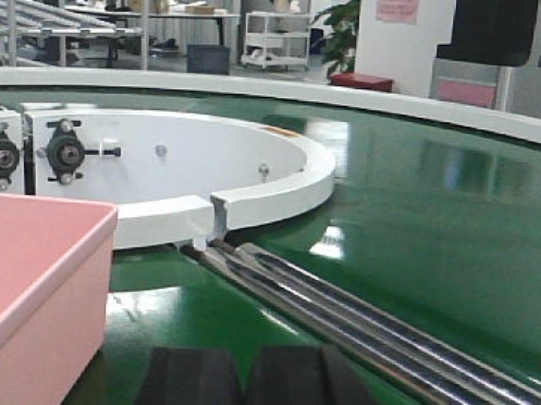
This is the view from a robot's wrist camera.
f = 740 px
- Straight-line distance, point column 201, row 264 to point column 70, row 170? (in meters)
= 0.525
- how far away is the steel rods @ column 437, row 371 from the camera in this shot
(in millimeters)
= 517
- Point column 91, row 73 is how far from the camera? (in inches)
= 62.9
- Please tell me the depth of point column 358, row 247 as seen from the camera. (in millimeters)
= 742
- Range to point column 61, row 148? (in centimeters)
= 111.6
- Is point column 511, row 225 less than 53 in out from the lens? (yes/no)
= yes
